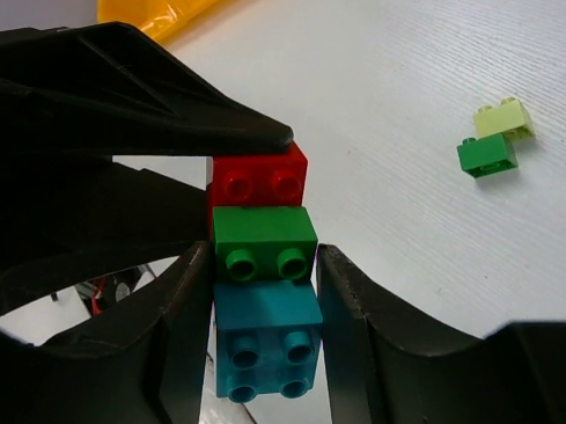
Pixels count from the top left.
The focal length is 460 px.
I want the one farther from the camera, the loose dark green brick located at (486,155) or the blue brick located at (267,342).
A. the blue brick B. the loose dark green brick
B. the loose dark green brick
Is the spot at (190,323) nearer to the point the photo was taken from than the spot at (215,304)?
A. No B. Yes
B. Yes
The spot at (315,249) nearer to the lens than the spot at (478,42)?
A. Yes B. No
A. Yes
distance camera the spot at (546,144)
A. 48.8cm B. 110.1cm C. 73.3cm D. 32.4cm
D. 32.4cm
What's the camera's distance to the spot at (261,250)?
A. 13.9cm B. 29.3cm
A. 13.9cm
What's the z-distance of the spot at (148,148) from the camera?
A. 6.5cm B. 9.4cm C. 13.5cm
C. 13.5cm
